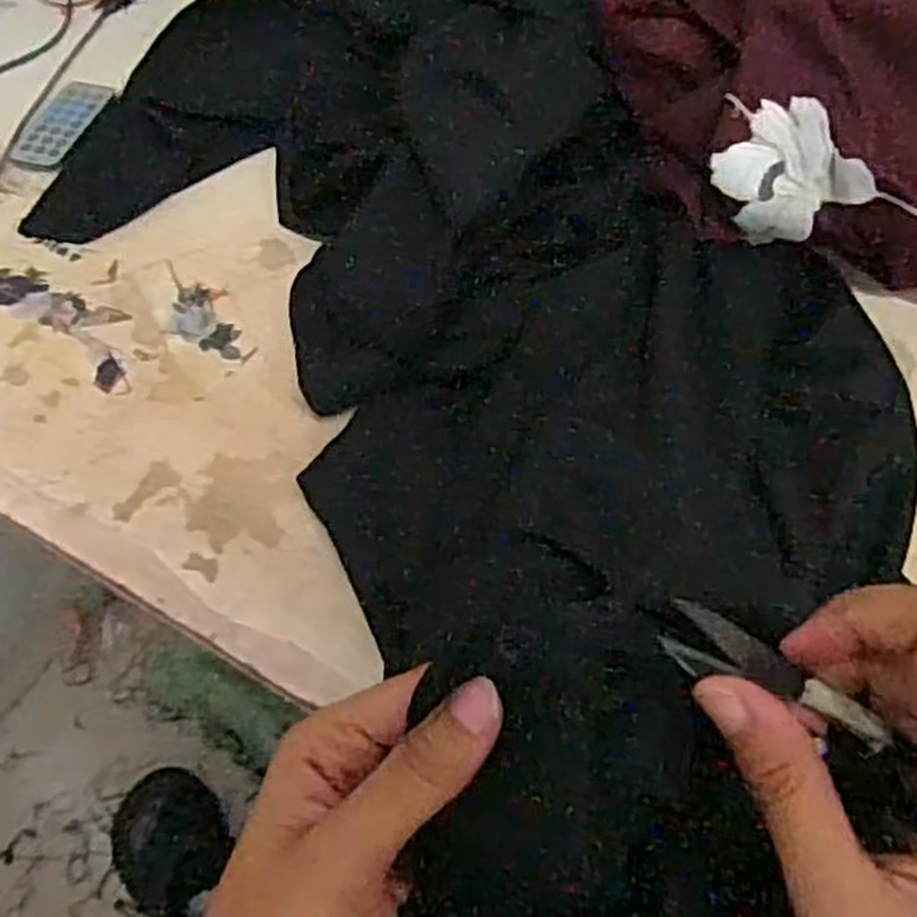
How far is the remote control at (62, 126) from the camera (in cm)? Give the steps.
Opposite edges: (90, 83), (21, 170)
Physical size across the line of sight ≈ 7.8 cm
Size in the image = sqrt((90 - 21)^2 + (170 - 83)^2) = 111 px
Focal length ≈ 900 px
Depth = focal length * physical size / size in the image = 900 * 7.8 / 111 = 63.2 cm
